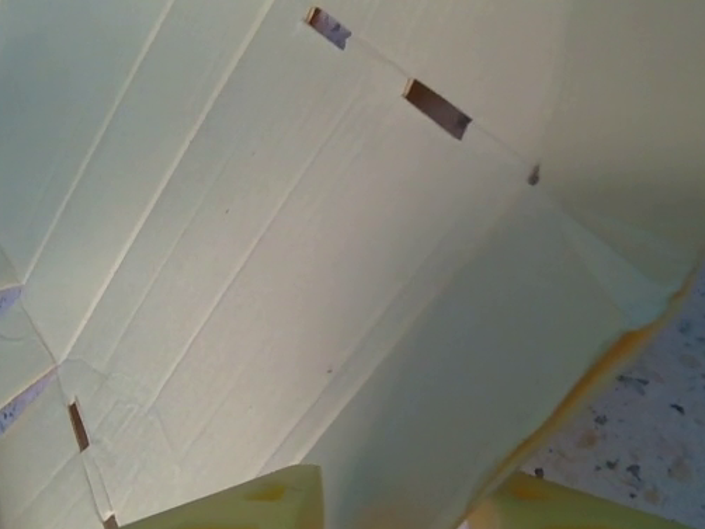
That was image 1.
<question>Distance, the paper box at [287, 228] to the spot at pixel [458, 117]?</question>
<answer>approx. 0.053 metres</answer>
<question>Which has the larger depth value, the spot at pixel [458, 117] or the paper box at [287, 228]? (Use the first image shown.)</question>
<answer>the paper box at [287, 228]</answer>
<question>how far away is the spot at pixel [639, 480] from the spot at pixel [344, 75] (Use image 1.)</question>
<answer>approx. 0.112 metres</answer>
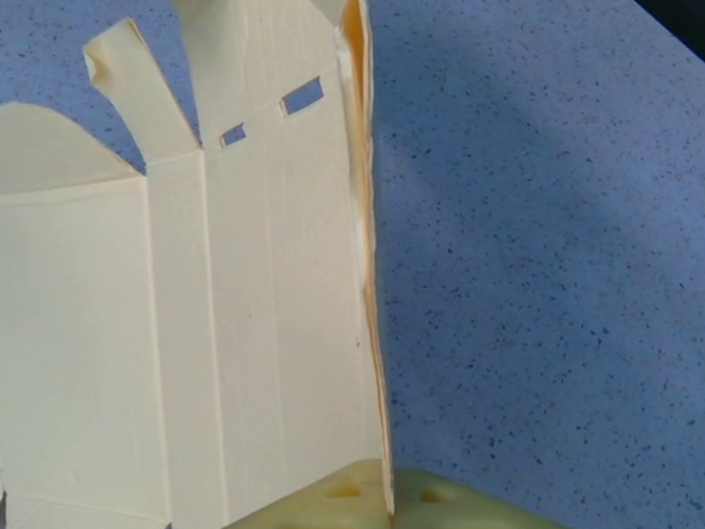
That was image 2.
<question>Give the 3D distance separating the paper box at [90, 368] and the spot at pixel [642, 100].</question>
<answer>approx. 0.431 metres</answer>
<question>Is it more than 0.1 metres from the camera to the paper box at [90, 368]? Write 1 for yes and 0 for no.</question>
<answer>1</answer>
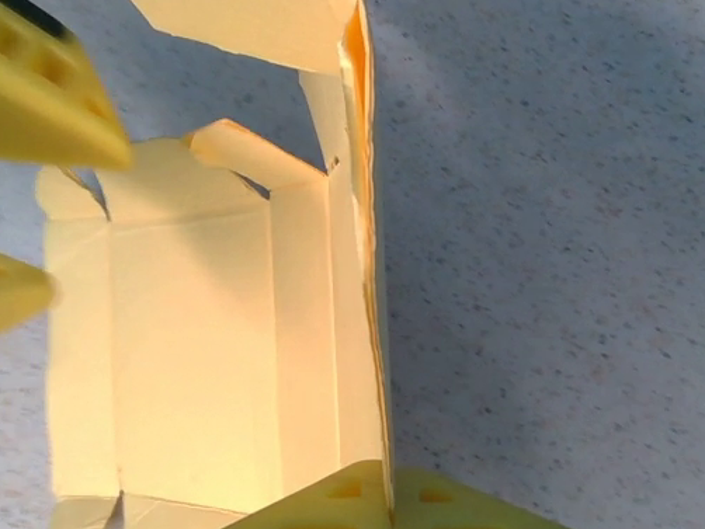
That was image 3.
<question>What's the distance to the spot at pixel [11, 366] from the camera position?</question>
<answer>approx. 0.313 metres</answer>
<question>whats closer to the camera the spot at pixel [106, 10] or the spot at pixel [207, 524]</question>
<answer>the spot at pixel [207, 524]</answer>
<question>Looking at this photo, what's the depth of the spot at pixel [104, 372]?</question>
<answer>approx. 0.266 metres</answer>
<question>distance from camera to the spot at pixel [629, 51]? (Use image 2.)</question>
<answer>approx. 0.454 metres</answer>
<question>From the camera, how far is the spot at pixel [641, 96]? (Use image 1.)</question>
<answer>approx. 0.093 metres</answer>
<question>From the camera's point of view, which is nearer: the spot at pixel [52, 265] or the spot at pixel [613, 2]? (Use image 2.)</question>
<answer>the spot at pixel [52, 265]</answer>
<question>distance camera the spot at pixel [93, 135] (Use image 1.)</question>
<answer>approx. 0.201 metres</answer>
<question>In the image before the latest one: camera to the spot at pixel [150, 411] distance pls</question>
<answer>approx. 0.204 metres</answer>
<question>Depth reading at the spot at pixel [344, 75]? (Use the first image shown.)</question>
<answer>approx. 0.141 metres</answer>
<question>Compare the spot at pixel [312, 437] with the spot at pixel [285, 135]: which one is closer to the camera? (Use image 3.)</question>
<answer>the spot at pixel [312, 437]</answer>
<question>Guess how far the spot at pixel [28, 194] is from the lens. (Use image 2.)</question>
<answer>approx. 0.239 metres</answer>
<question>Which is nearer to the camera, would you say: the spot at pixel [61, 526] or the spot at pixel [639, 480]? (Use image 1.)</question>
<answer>the spot at pixel [639, 480]</answer>
